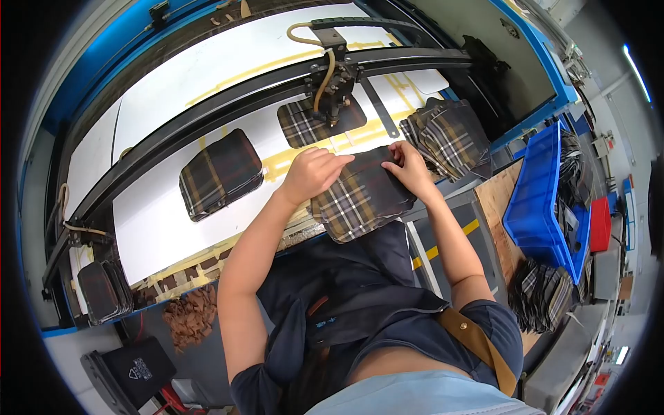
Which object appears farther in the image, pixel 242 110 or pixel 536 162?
pixel 536 162

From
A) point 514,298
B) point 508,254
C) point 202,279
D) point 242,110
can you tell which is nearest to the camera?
point 242,110

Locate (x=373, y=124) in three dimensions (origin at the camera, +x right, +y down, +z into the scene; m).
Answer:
(0.073, -0.198, 0.487)

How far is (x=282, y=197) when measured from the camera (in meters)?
0.375

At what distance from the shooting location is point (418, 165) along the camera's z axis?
1.290ft

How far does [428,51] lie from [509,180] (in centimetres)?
49.1

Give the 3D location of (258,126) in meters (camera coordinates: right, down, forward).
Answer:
(-0.199, -0.188, 0.447)

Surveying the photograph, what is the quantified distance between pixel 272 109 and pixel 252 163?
0.151m

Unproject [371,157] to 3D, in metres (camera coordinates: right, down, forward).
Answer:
(0.064, -0.108, 0.458)

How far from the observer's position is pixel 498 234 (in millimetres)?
513

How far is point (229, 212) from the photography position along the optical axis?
40.3 centimetres

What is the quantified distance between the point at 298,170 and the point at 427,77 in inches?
19.83

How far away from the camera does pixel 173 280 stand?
349 millimetres

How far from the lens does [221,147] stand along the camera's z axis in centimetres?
40.5

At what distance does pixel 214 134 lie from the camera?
1.393 ft

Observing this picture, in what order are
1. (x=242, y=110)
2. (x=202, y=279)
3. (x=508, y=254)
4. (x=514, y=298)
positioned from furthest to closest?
(x=508, y=254) > (x=514, y=298) > (x=202, y=279) > (x=242, y=110)

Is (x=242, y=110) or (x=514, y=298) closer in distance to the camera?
(x=242, y=110)

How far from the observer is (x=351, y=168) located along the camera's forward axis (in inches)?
17.53

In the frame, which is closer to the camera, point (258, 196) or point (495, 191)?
point (258, 196)

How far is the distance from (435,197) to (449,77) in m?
0.451

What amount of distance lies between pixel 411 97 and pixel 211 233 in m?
0.609

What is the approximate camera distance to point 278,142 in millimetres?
446

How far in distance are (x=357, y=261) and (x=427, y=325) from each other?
1.150 feet
